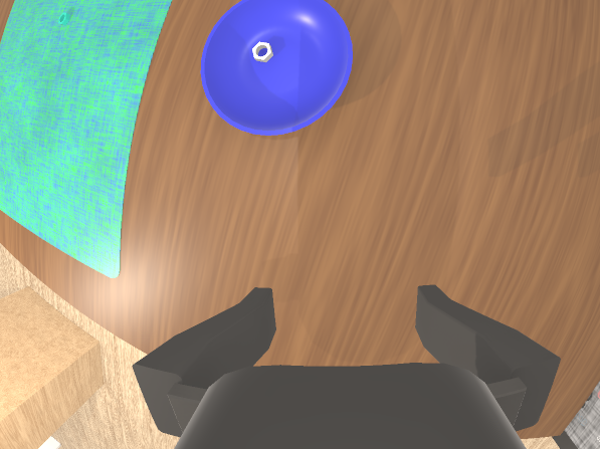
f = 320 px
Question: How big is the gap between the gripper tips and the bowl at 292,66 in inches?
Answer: 6.4 in

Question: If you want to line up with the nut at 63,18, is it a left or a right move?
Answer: left

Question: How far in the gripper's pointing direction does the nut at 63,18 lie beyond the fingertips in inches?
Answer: 3.6 in

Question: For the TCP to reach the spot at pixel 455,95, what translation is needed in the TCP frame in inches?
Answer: right: 3.2 in / up: 4.6 in / forward: 3.5 in

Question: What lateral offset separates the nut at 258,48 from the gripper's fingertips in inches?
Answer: left: 2.4 in

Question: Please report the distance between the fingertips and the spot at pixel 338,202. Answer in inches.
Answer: 3.9 in

